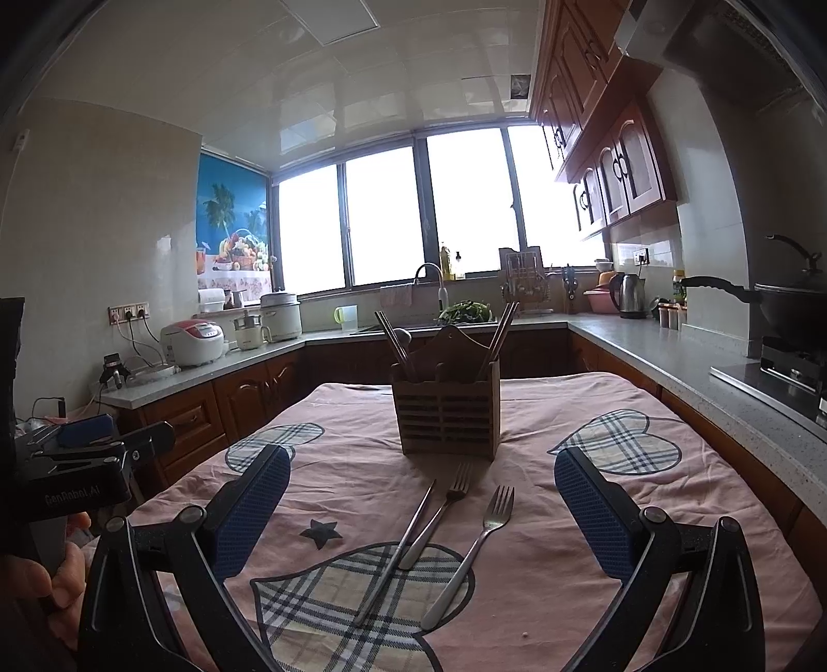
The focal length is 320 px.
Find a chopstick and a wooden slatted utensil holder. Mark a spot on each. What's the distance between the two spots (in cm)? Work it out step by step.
Chopstick: pixel (388, 570), depth ≈ 23.6 cm
Wooden slatted utensil holder: pixel (440, 416), depth ≈ 43.6 cm
Offset across the image ≈ 12.1 cm
Depth offset = 43.6 - 23.6 = 20.0 cm
Total distance = √(offset across the image² + depth offset²) = √(12.1² + 20.0²) = 23.4 cm
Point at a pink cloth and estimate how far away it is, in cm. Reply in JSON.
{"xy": [541, 591], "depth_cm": 18.8}
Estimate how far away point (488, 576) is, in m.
0.217
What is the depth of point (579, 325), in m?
1.245
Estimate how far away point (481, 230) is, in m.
2.127
